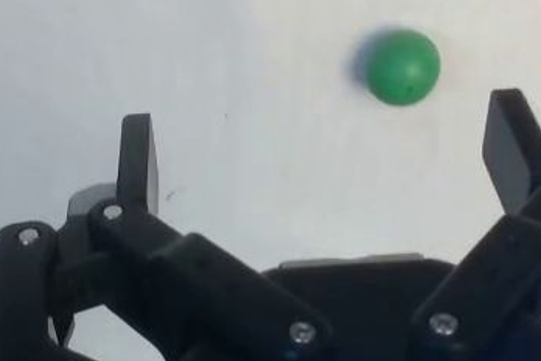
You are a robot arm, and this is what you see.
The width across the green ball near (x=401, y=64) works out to 4 centimetres.
